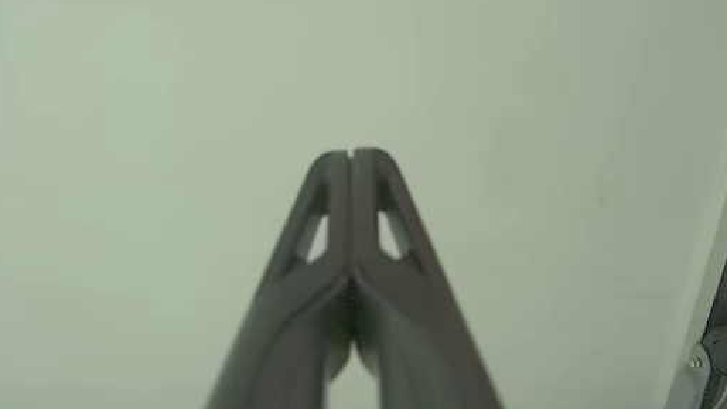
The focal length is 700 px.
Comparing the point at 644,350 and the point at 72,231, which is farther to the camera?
the point at 644,350

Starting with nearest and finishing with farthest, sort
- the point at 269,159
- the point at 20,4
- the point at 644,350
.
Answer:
1. the point at 20,4
2. the point at 269,159
3. the point at 644,350

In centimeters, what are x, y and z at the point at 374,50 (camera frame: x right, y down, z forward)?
(1.0, -13.4, 59.9)

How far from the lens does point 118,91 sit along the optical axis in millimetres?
600

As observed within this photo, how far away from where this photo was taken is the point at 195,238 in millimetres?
702

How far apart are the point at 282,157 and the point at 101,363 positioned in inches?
13.18

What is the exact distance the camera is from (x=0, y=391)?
0.806 meters

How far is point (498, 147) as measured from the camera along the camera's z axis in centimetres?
67.0

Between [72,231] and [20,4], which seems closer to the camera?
[20,4]

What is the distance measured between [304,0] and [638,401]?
63.7 cm

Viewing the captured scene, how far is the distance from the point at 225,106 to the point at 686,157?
443 millimetres

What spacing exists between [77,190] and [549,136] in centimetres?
44.9

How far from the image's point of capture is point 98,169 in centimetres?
64.5

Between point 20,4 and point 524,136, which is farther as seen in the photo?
point 524,136

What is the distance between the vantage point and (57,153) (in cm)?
63.2

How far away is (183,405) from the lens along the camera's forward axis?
84.0cm

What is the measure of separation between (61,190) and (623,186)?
1.784ft

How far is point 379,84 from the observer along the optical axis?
620 millimetres

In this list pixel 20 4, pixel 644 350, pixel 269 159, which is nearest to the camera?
pixel 20 4

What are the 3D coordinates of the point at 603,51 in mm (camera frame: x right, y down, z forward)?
(213, -135, 618)

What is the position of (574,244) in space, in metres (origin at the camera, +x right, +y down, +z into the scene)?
(0.218, 0.039, 0.745)

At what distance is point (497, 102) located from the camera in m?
0.641

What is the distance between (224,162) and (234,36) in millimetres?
128
